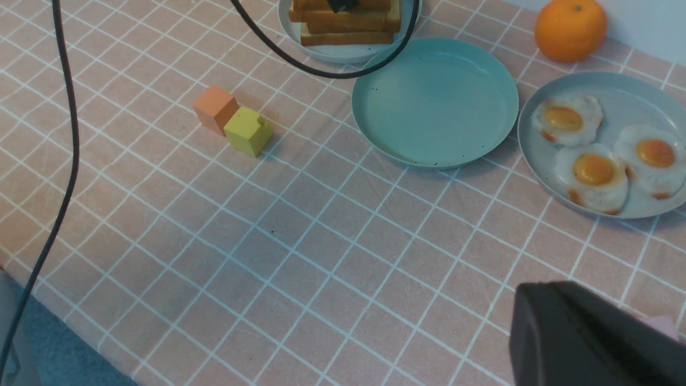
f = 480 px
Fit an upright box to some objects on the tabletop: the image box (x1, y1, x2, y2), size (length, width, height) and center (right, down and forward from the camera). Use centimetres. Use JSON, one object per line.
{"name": "yellow cube", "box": [223, 107, 273, 157], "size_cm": [3.8, 3.7, 3.5], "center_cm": [-10.5, -6.6, 55.0]}
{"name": "orange cube", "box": [193, 86, 240, 136], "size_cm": [4.0, 3.6, 4.1], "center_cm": [-14.2, -9.0, 56.4]}

